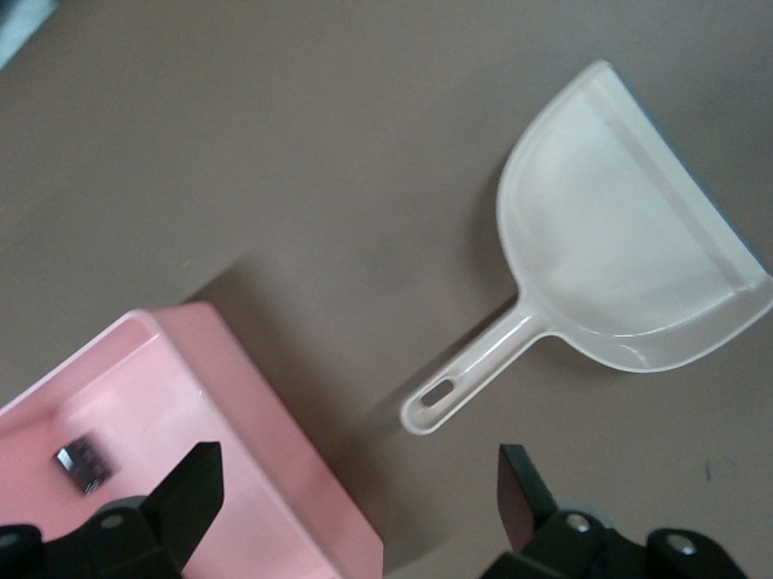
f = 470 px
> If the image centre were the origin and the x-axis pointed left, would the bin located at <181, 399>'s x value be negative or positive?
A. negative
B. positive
B
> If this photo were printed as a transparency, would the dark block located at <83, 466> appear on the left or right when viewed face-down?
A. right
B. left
A
